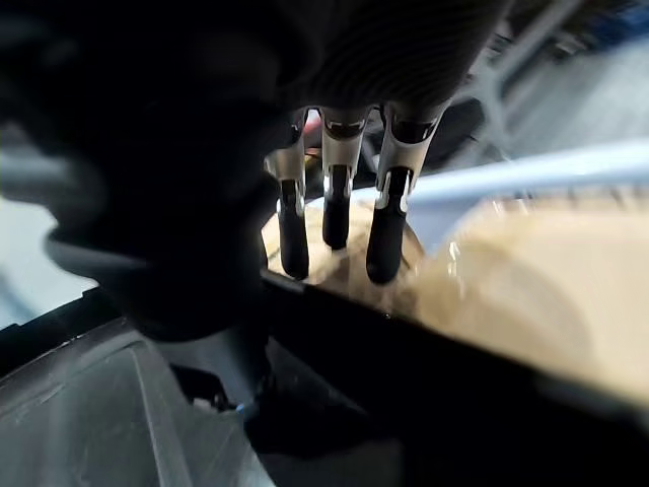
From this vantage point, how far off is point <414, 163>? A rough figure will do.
about 4 in
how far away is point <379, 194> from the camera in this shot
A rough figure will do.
about 5 in
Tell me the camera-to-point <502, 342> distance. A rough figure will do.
about 4 in
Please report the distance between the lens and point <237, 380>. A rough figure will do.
about 3 in
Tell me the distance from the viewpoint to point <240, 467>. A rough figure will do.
about 5 in
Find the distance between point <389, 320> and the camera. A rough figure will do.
about 4 in
